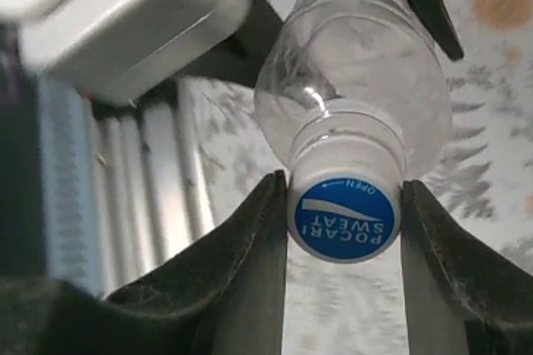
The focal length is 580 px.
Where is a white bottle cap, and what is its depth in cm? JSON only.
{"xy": [343, 205], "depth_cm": 12.0}
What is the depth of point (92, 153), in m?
0.458
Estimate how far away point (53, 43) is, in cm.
11.1
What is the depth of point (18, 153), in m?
0.470
